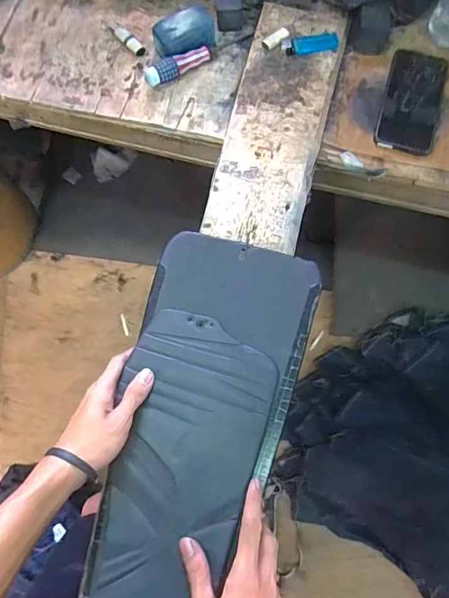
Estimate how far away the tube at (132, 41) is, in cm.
68.7
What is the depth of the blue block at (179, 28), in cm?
66.3
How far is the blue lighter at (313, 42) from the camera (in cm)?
65.3
